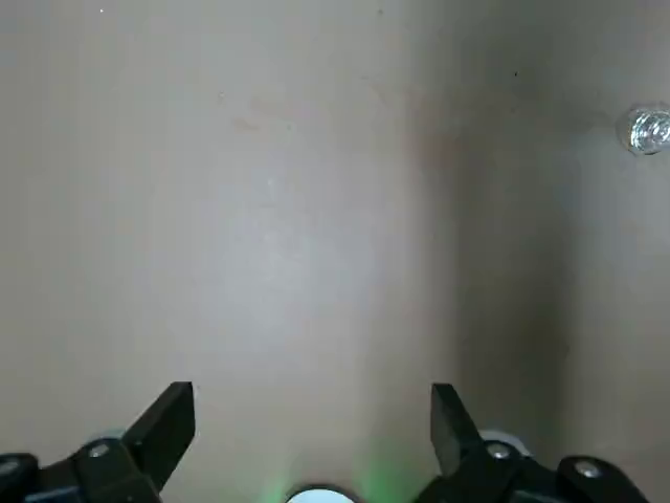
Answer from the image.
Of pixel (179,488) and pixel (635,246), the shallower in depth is pixel (635,246).
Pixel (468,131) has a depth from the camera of 54.1cm.
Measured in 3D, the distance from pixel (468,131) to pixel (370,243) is 20.1cm.
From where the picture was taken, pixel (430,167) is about 55.5cm away.
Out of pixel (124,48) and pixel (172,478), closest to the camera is pixel (124,48).
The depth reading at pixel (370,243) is 58.4cm.
